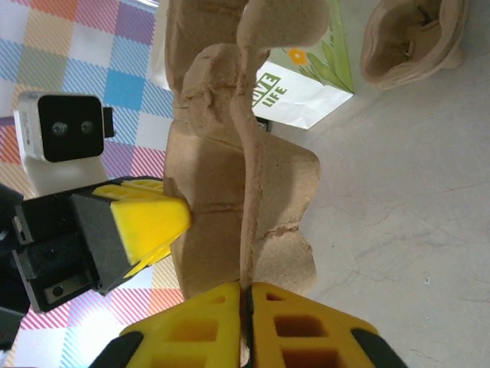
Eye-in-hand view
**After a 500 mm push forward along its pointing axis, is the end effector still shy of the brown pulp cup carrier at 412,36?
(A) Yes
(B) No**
(B) No

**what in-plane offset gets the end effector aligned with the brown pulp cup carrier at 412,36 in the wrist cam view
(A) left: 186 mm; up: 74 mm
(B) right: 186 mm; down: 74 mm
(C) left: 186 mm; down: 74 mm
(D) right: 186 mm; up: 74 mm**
(D) right: 186 mm; up: 74 mm

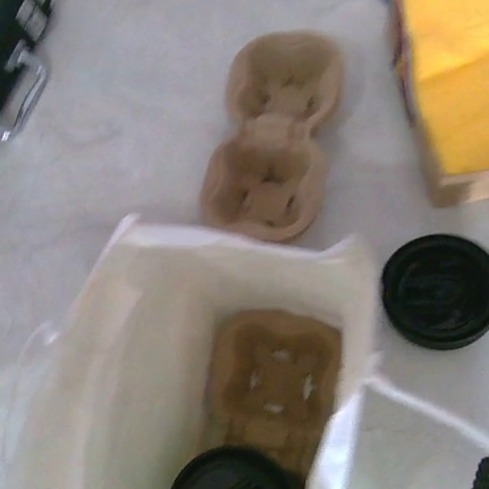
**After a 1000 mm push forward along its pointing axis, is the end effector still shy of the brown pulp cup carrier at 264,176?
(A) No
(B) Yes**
(A) No

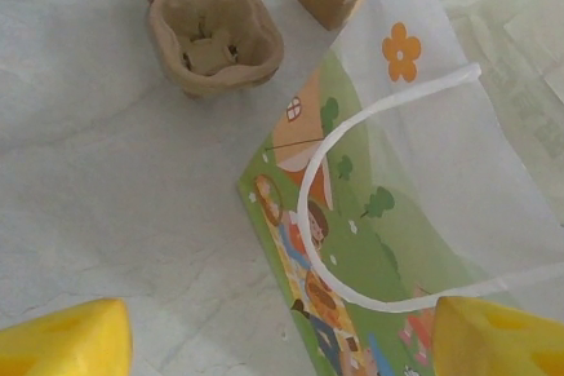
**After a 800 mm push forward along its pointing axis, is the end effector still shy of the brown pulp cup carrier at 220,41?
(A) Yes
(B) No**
(B) No

